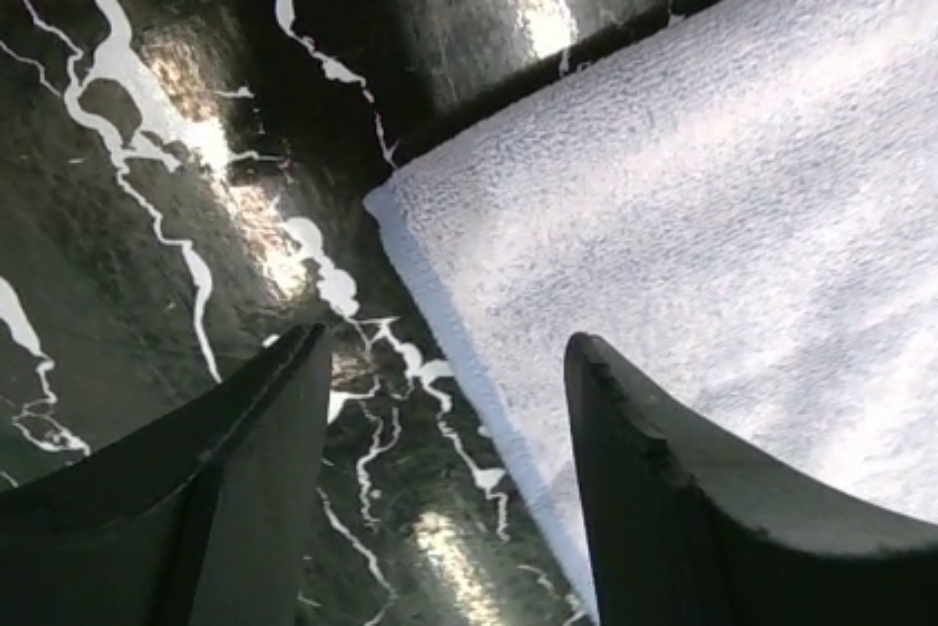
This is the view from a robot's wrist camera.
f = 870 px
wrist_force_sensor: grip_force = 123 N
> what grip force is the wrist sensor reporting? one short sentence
The wrist sensor reports a grip force of 123 N.
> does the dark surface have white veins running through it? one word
Yes
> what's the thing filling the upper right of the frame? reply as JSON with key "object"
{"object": "towel"}
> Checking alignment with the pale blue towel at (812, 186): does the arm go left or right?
Right.
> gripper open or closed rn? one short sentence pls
The gripper is open.
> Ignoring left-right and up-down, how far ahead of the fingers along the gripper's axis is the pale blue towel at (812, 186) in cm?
5.6 centimeters.
